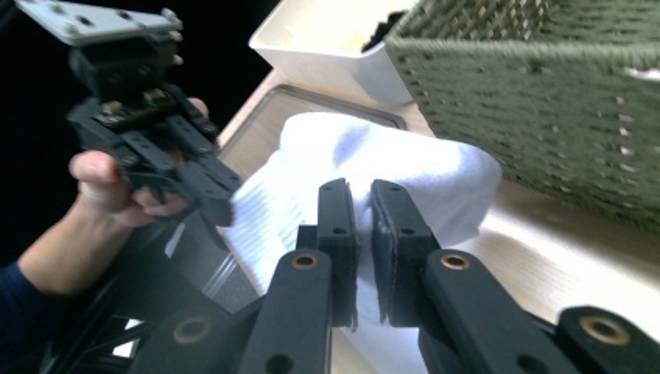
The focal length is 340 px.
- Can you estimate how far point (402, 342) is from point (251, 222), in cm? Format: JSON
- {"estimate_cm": 12.6}
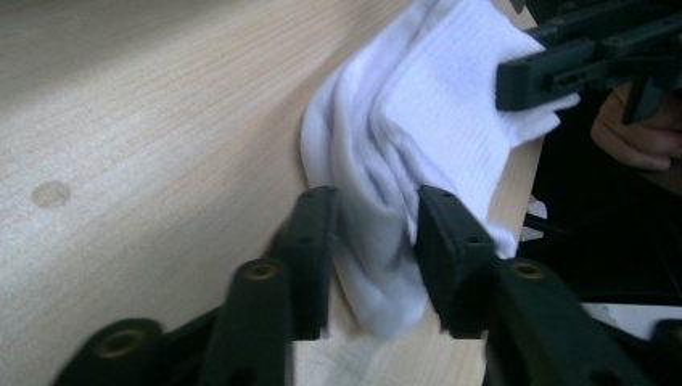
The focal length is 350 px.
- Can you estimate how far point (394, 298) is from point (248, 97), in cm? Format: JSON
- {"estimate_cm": 7.8}
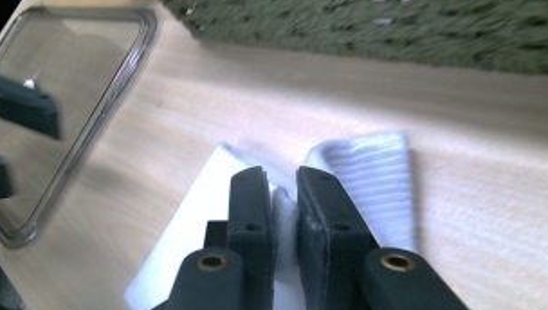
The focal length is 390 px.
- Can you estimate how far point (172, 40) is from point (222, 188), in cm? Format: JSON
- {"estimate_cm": 15.0}
